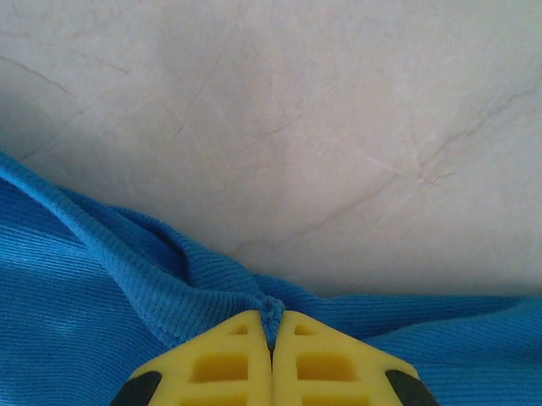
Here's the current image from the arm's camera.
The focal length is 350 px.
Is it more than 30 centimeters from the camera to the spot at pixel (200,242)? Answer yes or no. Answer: no
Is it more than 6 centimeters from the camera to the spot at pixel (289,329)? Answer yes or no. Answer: yes
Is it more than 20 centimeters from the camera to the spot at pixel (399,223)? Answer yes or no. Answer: no
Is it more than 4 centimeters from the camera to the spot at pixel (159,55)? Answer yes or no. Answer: yes
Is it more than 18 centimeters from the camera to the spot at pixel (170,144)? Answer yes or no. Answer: no
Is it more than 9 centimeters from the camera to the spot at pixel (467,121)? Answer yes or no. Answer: yes
